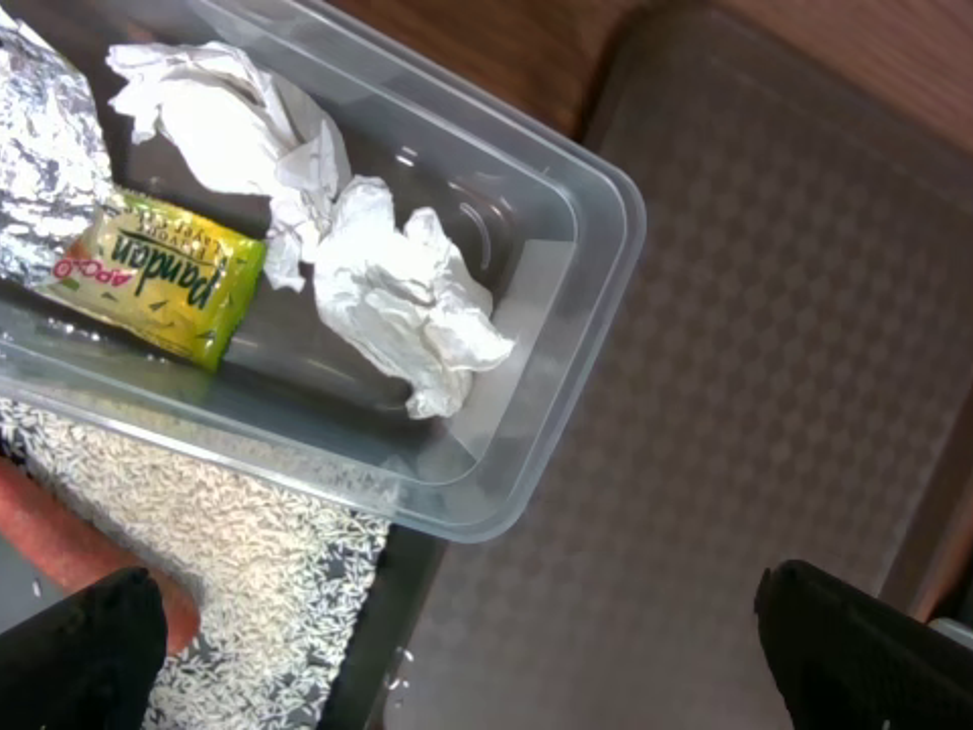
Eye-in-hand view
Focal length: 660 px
| sideways move to the foil wrapper at (3, 191) (cm; count right as positive) | -16.6 |
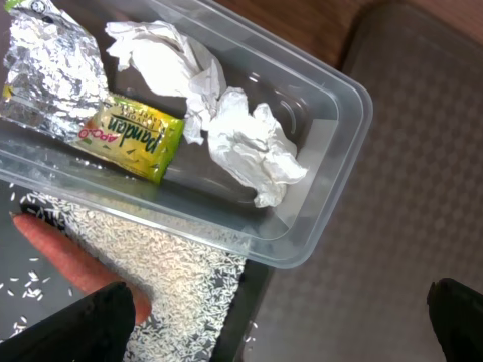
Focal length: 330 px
| sideways move to the foil wrapper at (56, 92) (cm; positive means right) | -16.4 |
